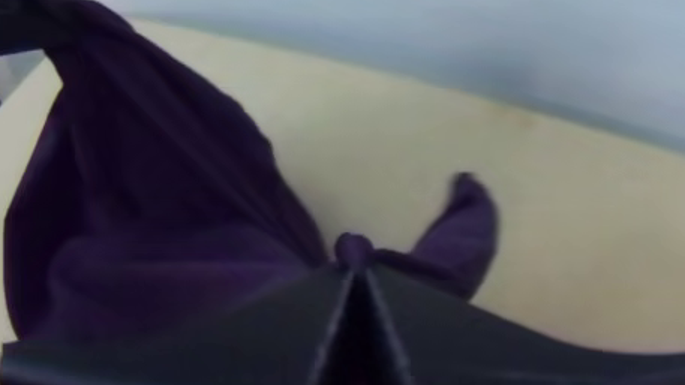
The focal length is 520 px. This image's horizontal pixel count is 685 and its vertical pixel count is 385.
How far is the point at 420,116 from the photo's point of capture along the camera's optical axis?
17.42 inches

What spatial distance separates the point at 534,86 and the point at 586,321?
23.0 cm

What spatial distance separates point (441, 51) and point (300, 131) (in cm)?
15.2

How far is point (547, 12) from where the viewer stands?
383 millimetres

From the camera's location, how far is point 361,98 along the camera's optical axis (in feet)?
1.534

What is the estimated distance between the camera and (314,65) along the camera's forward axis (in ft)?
1.657

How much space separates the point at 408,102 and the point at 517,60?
0.108 m

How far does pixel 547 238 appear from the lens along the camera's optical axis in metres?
0.356

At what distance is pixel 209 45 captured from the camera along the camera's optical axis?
556 mm

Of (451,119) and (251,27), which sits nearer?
(451,119)

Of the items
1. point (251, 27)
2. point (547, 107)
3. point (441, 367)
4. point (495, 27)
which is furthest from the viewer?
point (251, 27)

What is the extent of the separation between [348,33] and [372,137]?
0.131 m

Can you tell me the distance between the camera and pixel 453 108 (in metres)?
0.442

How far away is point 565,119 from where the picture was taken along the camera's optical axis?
456 mm

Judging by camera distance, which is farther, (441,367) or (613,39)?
(613,39)

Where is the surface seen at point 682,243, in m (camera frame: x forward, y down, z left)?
(0.328, 0.045, -0.256)

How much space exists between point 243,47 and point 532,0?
0.310m

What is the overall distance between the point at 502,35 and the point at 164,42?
392 mm

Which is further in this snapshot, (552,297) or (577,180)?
(577,180)

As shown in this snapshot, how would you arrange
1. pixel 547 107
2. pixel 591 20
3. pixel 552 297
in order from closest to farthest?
pixel 552 297
pixel 591 20
pixel 547 107

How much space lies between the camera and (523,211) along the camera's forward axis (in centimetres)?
37.1

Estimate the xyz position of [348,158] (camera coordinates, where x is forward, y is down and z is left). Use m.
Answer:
(0.429, -0.029, -0.005)

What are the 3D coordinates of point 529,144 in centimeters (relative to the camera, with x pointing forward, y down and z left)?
(40.6, -3.8, -15.5)
